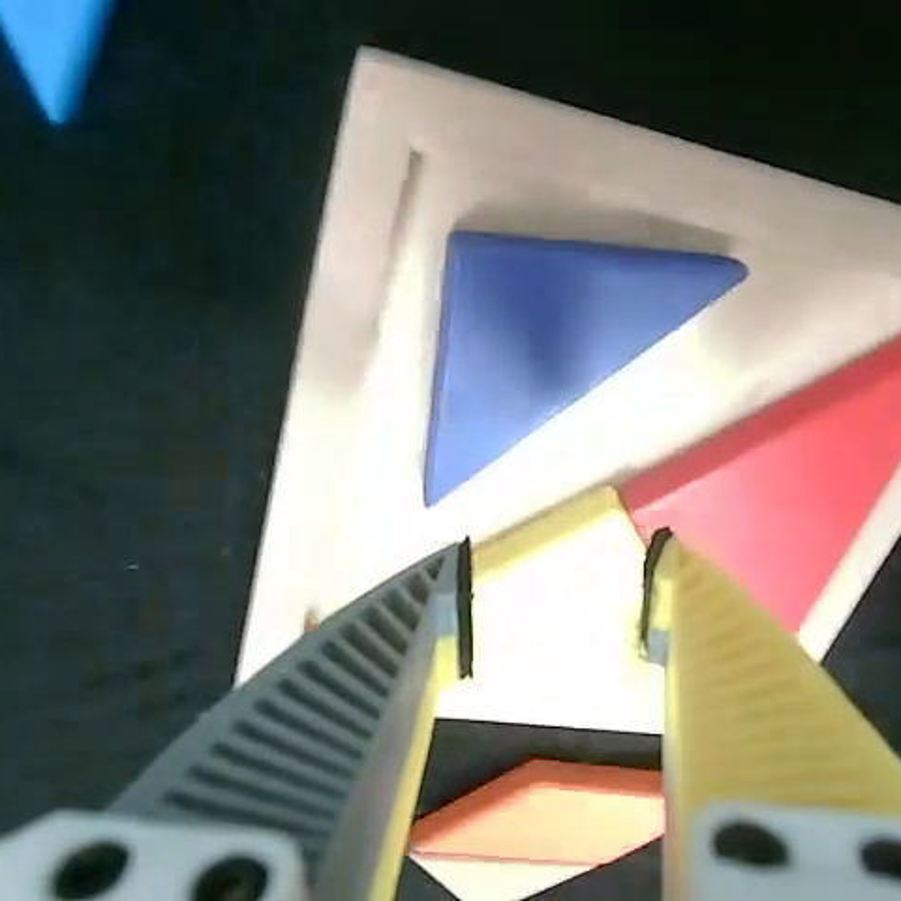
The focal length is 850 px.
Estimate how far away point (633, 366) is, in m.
0.158
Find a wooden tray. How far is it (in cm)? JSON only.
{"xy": [333, 376], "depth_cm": 14.9}
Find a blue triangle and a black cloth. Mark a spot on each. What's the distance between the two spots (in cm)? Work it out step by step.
Blue triangle: at (530, 338), depth ≈ 14.7 cm
Black cloth: at (119, 472), depth ≈ 15.4 cm
Gap across the image ≈ 7.8 cm
Depth gap = 15.4 - 14.7 = 0.7 cm
Total distance = √(gap across the image² + depth gap²) = √(7.8² + 0.7²) = 7.8 cm
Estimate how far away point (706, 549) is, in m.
0.178
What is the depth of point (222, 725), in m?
0.090
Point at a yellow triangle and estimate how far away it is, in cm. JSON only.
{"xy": [549, 535], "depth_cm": 17.0}
